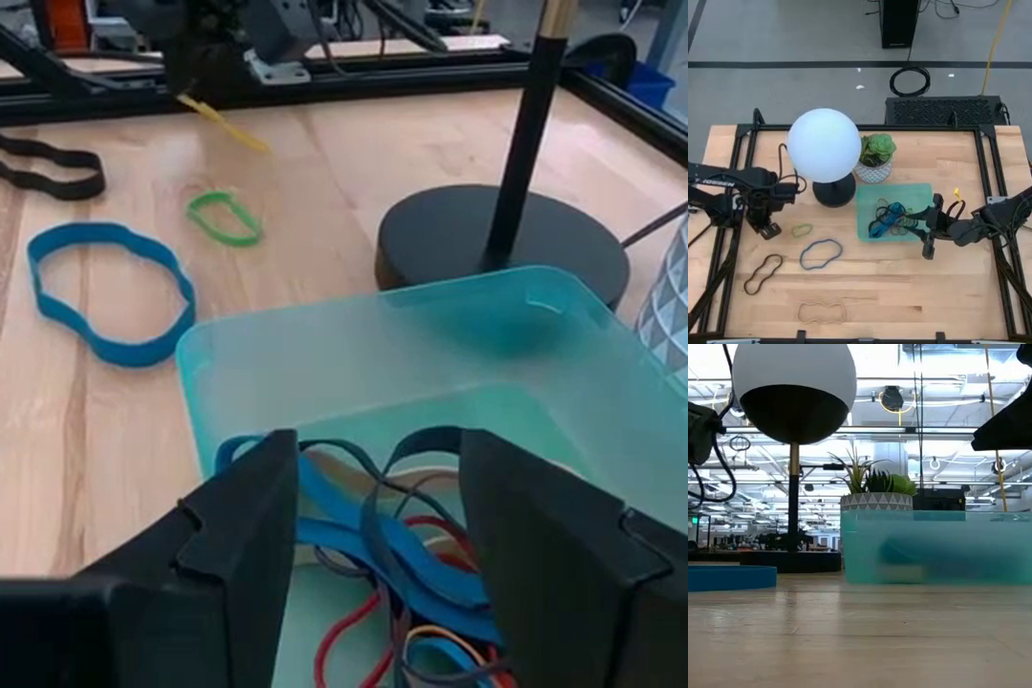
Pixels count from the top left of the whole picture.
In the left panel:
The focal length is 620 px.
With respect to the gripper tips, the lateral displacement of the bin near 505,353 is 3.5 in to the right.
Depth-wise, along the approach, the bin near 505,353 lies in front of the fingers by 8.6 in.
